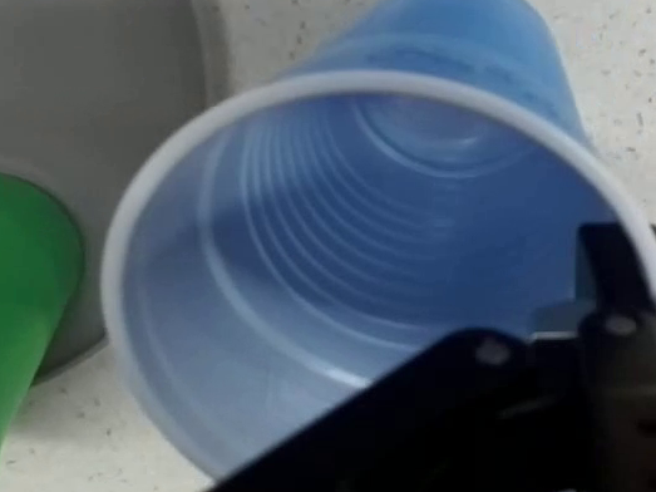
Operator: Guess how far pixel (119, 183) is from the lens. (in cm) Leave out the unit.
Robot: 32.3
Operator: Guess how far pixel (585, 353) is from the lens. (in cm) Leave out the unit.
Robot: 11.9
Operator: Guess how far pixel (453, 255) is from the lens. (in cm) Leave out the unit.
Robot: 22.3
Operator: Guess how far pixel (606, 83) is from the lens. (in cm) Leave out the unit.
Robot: 28.7
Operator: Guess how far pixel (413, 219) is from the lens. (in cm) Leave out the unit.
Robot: 23.3
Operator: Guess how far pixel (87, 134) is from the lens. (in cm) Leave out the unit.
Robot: 31.5
